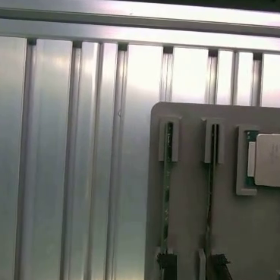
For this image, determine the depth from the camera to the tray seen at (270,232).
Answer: approximately 24.2 centimeters
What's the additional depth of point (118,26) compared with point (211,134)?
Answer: approximately 4.2 centimeters
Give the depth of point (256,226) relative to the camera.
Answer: approximately 24.3 centimeters
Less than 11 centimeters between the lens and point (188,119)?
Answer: no
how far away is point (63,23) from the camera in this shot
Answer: approximately 27.6 centimeters
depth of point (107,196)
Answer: approximately 26.5 centimeters
